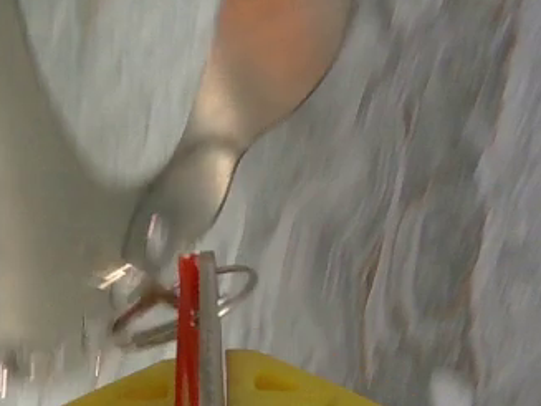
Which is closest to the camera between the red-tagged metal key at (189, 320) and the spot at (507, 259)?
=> red-tagged metal key at (189, 320)
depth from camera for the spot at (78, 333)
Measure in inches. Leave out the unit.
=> 6.6
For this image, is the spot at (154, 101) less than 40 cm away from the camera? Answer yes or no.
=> Yes.
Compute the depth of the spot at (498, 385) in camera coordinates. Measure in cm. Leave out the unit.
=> 23.1
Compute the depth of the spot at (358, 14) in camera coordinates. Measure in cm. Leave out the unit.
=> 20.8
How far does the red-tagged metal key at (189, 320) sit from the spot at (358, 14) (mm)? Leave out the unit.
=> 159
